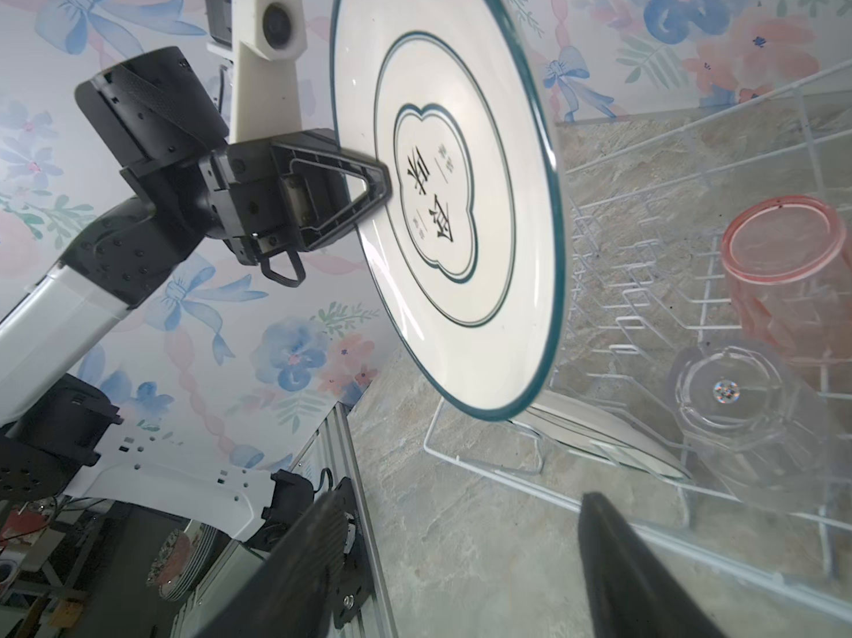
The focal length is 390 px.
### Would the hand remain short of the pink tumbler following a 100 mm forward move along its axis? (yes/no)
yes

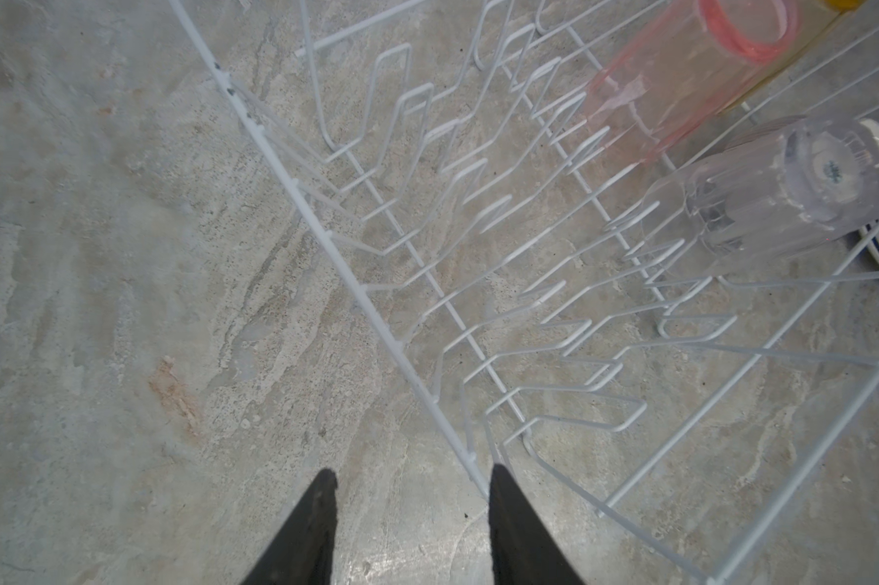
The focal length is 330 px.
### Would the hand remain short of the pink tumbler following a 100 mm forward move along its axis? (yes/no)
yes

